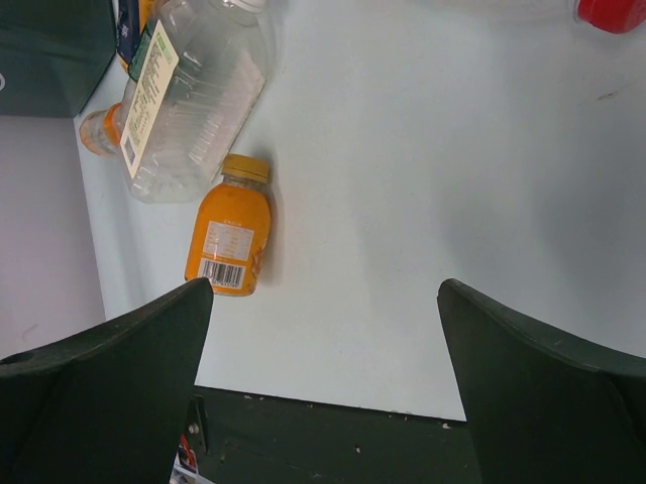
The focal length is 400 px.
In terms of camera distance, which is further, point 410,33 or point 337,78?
point 337,78

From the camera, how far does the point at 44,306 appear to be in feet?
2.385

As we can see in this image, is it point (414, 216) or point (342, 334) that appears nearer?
point (414, 216)

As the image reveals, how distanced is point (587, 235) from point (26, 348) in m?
0.857

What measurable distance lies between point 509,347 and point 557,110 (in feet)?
0.505

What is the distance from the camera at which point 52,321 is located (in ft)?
2.398

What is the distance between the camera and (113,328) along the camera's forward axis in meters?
0.098

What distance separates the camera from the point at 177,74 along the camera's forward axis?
0.304 meters

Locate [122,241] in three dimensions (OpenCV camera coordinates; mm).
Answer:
(-338, -5, 648)

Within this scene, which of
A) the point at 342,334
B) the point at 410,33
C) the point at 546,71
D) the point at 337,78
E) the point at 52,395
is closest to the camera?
the point at 52,395

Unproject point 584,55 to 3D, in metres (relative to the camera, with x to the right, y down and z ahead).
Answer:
(0.121, -0.089, 0.184)

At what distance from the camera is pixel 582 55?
18.4 centimetres

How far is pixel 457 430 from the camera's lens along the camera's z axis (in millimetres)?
248

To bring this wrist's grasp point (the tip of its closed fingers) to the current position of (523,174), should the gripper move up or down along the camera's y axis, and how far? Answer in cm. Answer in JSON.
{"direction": "up", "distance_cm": 5.4}

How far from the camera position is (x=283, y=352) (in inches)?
14.57

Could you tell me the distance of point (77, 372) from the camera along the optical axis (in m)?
0.073

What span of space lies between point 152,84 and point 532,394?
0.349 m

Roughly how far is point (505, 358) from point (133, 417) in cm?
9.0

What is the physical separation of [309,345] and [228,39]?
0.840 ft

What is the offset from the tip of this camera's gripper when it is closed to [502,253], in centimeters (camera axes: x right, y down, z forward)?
(9.9, -1.2, 7.0)

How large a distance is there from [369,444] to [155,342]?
247 mm

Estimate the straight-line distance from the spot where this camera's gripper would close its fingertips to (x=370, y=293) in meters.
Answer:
0.144

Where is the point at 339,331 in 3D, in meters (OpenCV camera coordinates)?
(0.010, 0.069, 0.315)

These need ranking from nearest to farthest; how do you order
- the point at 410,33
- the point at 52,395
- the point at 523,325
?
the point at 52,395 → the point at 523,325 → the point at 410,33

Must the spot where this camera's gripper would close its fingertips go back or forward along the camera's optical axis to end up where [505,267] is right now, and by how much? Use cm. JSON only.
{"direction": "forward", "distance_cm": 7.0}

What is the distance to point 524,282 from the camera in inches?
8.38
